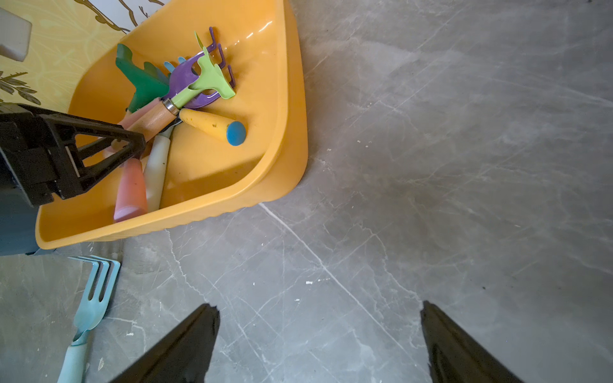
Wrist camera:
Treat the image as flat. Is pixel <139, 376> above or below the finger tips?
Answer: below
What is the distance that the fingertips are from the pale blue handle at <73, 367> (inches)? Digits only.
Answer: 14.5
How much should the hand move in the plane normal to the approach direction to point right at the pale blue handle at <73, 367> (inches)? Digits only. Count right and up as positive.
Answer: -11.5, -8.2
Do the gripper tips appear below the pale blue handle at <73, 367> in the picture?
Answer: no
